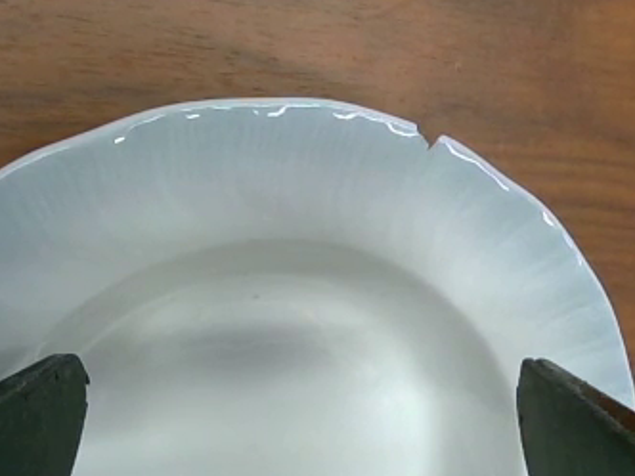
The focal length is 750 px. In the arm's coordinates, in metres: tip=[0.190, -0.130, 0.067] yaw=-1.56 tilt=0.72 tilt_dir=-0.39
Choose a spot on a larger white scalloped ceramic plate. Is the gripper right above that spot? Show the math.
Larger white scalloped ceramic plate: pixel (301, 295)
Going straight down, the gripper lands at: (246, 312)
Offset right in the picture ≈ 0.015 m
Offset up in the picture ≈ 0.004 m
Picture right, in the arm's axes = (cos(yaw), sin(yaw)) = (cos(-1.56), sin(-1.56)) = (0.011, -1.000)
Picture up, in the arm's axes = (-sin(yaw), cos(yaw)) = (1.000, 0.011)
Move = offset right × picture right + offset up × picture up = 0.015 × (0.011, -1.000) + 0.004 × (1.000, 0.011) = (0.004, -0.015) m
Goal = tip + move = (0.190, -0.130) + (0.004, -0.015) = (0.194, -0.145) m
Length of the move = √(0.004² + (-0.015)²) = 0.016 m
Lined up (within 0.02 m)? 0.016 < 0.02, so yes
